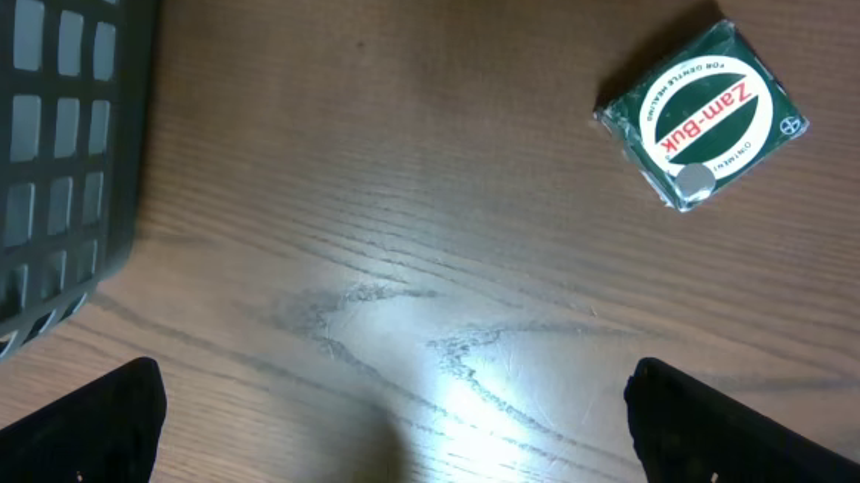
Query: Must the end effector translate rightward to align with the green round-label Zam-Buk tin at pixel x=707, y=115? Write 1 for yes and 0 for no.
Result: 1
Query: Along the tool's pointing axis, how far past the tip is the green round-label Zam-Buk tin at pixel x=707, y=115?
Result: Approx. 14.3 cm
